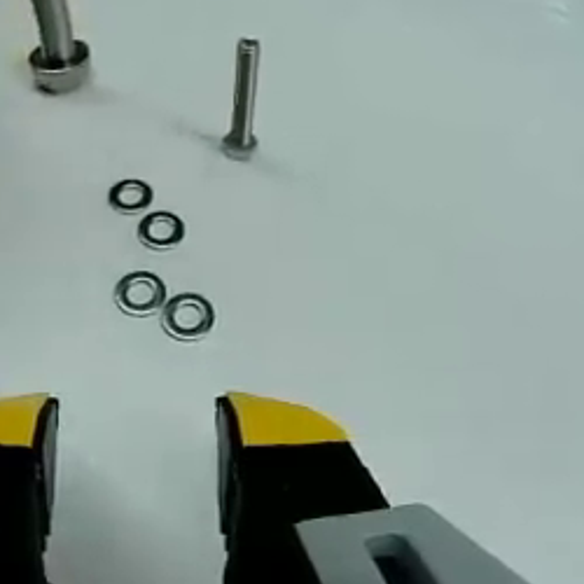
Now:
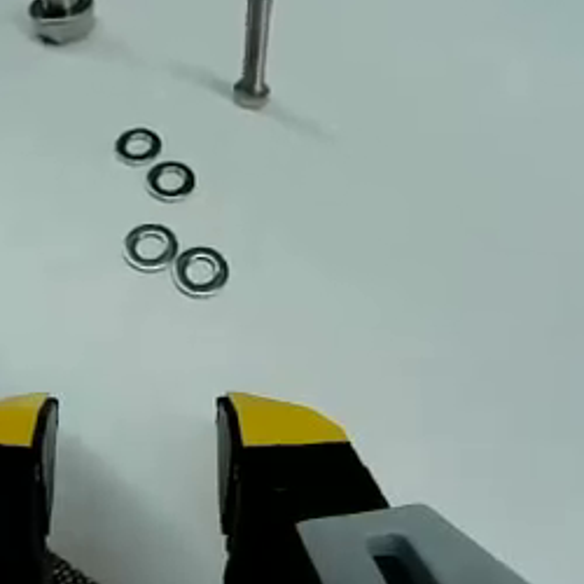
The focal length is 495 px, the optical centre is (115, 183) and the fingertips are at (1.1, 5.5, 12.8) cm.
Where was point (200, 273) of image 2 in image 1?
[187, 318]
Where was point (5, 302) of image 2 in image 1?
[0, 341]
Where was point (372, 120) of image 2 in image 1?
[357, 168]
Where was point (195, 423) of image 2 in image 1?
[187, 455]
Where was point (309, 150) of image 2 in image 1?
[296, 197]
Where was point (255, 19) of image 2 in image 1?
[244, 75]
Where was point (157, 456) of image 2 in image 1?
[154, 484]
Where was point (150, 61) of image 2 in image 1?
[143, 112]
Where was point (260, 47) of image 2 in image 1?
[248, 102]
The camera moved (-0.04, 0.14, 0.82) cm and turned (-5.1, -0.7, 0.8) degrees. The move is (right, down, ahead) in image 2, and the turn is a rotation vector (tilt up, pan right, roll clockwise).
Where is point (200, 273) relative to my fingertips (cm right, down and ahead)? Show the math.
Same point in image 1: (187, 318)
Lens distortion: small
Without the rotation = (187, 318) rotated by (5.1, 0.7, -0.8) degrees = (193, 271)
Disparity in x = 193 - 200 = -7 px, too small to triangulate
Depth ≈ 17.4 cm
Right of the camera = (x - centre x) * depth / focal length = (200 - 115) * 17.4 / 495 = 3.0 cm
Down from the camera = (y - centre y) * depth / focal length = (273 - 183) * 17.4 / 495 = 3.2 cm
From the fingertips = (right, down, depth) - fingertips = (3.0, 3.2, 17.4) - (1.1, 5.5, 12.8) = (1.9, -2.3, 4.6) cm
Would the fingertips close on that exact spot? no
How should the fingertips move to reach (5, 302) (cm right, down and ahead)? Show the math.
Same point in image 1: (0, 341)
Lens distortion: small
Without the rotation = (0, 341) rotated by (5.1, 0.7, -0.8) degrees = (11, 295)
Disparity in y = 295 - 302 = -7 px, too small to triangulate
Depth ≈ 17.6 cm
Right of the camera ≈ -4.1 cm
Down from the camera ≈ 4.4 cm
From the fingertips = (right, down, depth) - fingertips = (-4.1, 4.4, 17.6) - (1.1, 5.5, 12.8) = (-5.2, -1.1, 4.8) cm
Would the fingertips close on that exact spot? no
